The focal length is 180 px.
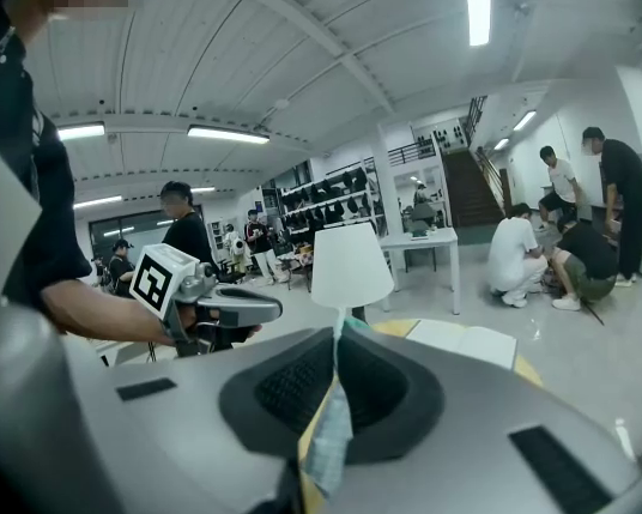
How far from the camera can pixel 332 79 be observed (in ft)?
5.659

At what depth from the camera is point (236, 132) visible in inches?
80.83

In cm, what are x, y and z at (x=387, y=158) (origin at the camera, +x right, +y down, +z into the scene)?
(111.8, -166.6, 267.8)

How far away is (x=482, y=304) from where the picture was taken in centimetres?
141.8

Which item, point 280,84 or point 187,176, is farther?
point 187,176

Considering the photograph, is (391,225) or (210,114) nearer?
(210,114)

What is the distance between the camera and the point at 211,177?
13.505ft

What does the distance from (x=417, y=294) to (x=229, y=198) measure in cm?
552.5

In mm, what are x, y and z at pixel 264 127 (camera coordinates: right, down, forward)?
(-1035, -2217, 2644)

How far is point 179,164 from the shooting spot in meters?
3.036

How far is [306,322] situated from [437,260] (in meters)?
2.427

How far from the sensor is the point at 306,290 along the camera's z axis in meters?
3.142

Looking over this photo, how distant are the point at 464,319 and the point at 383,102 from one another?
2995 mm

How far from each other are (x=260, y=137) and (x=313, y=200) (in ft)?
4.675

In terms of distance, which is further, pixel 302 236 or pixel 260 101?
pixel 302 236

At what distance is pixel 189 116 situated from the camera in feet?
5.928

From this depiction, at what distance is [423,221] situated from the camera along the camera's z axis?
2.814 metres
